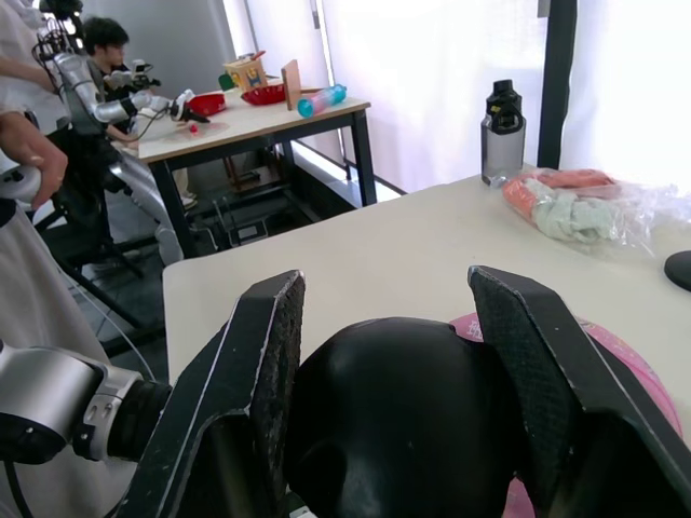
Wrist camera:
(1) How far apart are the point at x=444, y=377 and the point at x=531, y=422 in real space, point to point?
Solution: 15 mm
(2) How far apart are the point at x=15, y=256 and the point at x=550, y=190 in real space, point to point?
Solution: 880 mm
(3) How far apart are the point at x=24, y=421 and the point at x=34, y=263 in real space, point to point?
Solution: 522 mm
